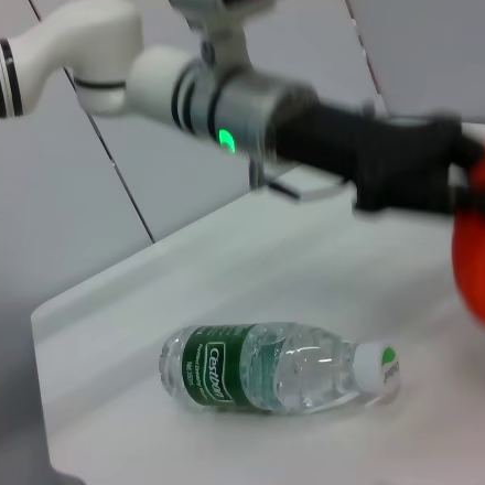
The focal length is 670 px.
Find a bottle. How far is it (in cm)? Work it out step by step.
Position in the image: (279, 368)
Opposite edges: (279, 323), (279, 412)
Span in the image = 412 - 323 = 89 px
Physical span ≈ 6.0 cm
Distance = focal length × physical span / span in the image = 670 × 6.0 / 89 = 45.2 cm
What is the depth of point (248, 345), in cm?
45.9
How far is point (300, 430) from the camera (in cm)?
44.7
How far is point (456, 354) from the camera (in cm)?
45.2
